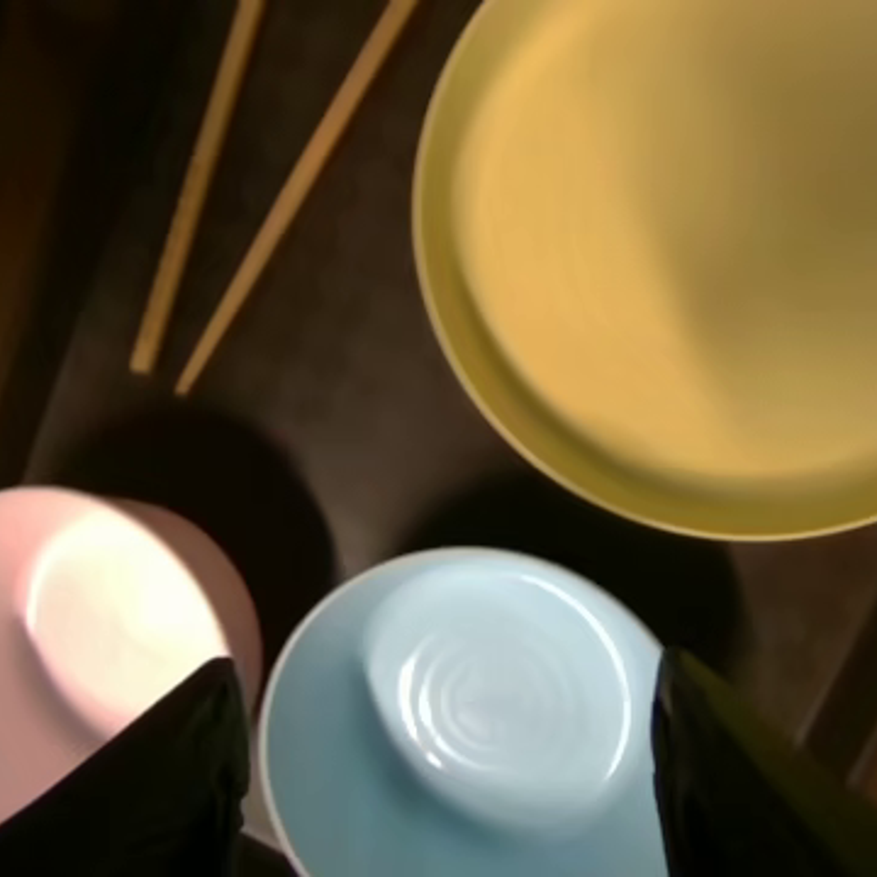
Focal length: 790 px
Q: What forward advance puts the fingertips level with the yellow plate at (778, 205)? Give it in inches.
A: Approx. 6.5 in.
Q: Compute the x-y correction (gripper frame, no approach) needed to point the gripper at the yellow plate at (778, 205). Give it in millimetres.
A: In gripper coordinates, pointing the fingers straight at the yellow plate at (778, 205) calls for a shift of 99 mm to the right and 37 mm up.
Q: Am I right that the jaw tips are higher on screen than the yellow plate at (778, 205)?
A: No.
